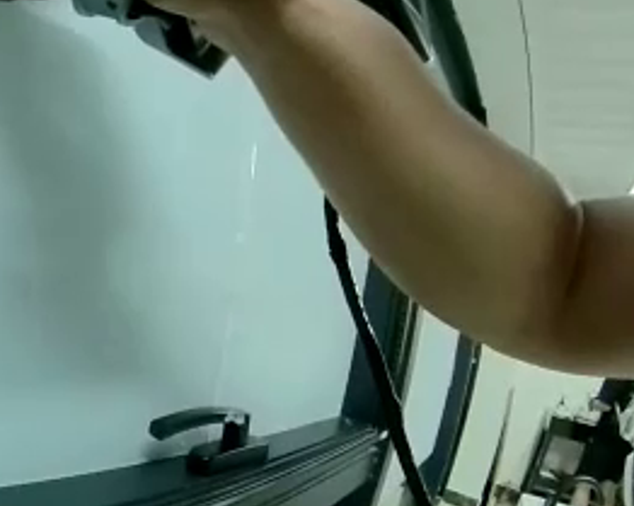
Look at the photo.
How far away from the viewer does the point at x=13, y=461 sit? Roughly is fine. 0.17 m
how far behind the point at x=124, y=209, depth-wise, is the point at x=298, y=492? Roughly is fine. 0.14 m
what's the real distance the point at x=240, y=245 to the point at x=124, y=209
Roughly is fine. 0.15 m
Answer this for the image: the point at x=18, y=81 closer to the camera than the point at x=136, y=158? yep
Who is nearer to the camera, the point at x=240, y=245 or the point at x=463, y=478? the point at x=240, y=245
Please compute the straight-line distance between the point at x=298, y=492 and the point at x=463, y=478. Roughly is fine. 3.18 m
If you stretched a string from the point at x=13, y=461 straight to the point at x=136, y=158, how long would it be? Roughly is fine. 0.27 m
